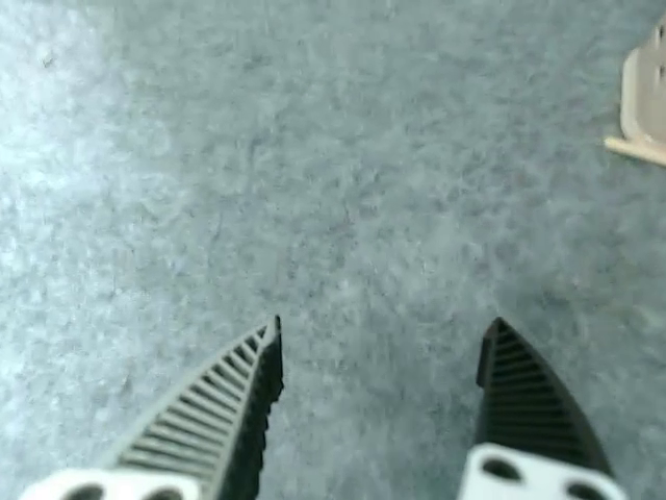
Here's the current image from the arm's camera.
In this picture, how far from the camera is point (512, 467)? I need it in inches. 2.9 inches
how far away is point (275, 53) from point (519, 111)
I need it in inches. 4.8 inches
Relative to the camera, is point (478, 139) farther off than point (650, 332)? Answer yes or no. yes
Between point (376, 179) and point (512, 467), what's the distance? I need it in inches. 5.9 inches
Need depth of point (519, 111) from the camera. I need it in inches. 8.4 inches
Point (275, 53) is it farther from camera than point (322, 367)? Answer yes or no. yes
